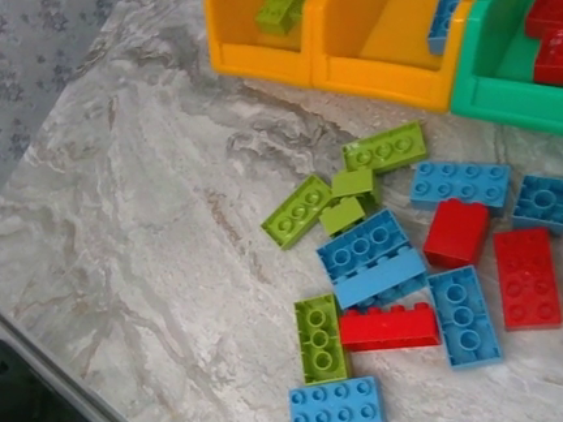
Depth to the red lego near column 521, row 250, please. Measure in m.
0.328 meters.
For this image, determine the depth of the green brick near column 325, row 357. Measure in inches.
14.6 inches.
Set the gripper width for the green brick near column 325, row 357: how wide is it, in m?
0.030 meters.
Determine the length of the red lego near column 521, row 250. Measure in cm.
6.5 centimeters.
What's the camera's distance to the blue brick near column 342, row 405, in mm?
349 millimeters.
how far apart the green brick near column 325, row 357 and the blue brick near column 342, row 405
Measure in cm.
3.7 centimeters.
